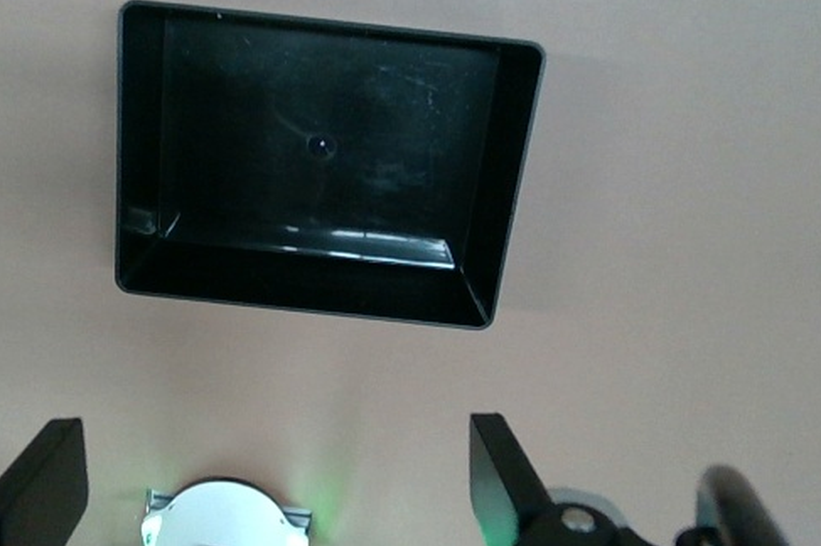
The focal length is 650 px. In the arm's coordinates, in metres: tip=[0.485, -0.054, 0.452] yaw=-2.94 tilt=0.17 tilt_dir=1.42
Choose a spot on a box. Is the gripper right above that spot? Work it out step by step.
Box: at (506, 186)
Spot straight below the gripper: (333, 116)
Gap right in the image ~ 0.144 m
Gap up in the image ~ -0.046 m
Image right, in the arm's axes = (cos(yaw), sin(yaw)) = (cos(-2.94), sin(-2.94)) = (-0.980, -0.200)
Image up, in the arm's axes = (-sin(yaw), cos(yaw)) = (0.200, -0.980)
Move = gap right * image right + gap up * image up = 0.144 * (-0.980, -0.200) + (-0.046) * (0.200, -0.980) = (-0.150, 0.016) m
New position = tip + move = (0.485, -0.054) + (-0.150, 0.016) = (0.335, -0.038) m
Distance to move = sqrt((-0.150)**2 + 0.016**2) = 0.151 m
Lined up (within 0.02 m)? 0.151 >= 0.02, so no
